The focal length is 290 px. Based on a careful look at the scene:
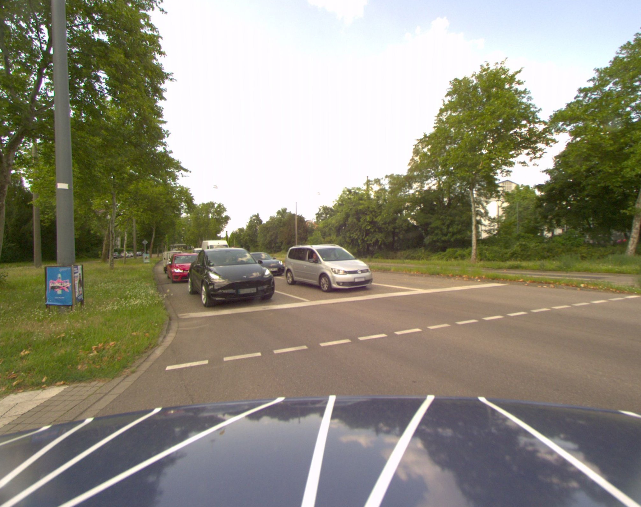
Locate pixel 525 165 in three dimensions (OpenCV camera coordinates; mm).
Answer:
(14355, -6135, 19564)

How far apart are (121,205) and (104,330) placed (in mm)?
28303

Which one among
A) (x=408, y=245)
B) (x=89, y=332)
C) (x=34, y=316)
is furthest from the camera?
(x=408, y=245)

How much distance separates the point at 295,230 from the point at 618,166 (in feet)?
170

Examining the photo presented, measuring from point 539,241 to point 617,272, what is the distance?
1364 centimetres

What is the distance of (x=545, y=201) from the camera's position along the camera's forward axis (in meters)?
25.6

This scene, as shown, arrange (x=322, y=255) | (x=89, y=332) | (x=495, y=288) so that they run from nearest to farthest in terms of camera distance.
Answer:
1. (x=89, y=332)
2. (x=495, y=288)
3. (x=322, y=255)

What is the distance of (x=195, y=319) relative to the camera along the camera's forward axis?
7256mm

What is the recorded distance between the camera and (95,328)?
5.77 meters

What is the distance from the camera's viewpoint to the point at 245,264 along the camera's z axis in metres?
10.3

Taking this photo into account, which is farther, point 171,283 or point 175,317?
point 171,283

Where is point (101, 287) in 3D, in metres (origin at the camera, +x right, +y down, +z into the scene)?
(-9.20, 1.40, 12.67)

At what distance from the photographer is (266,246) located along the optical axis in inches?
3063

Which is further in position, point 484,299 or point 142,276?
point 142,276

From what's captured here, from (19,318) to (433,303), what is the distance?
1044 centimetres

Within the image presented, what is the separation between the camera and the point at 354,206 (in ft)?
110

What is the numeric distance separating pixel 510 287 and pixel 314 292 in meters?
7.04

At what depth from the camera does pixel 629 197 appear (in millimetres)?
20832

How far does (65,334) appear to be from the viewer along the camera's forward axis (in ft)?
16.5

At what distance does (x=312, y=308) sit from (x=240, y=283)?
6.67ft

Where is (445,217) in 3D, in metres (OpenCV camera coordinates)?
(11.57, -3.35, 26.32)

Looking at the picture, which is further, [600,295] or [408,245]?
[408,245]

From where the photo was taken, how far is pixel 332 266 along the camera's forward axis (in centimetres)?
980
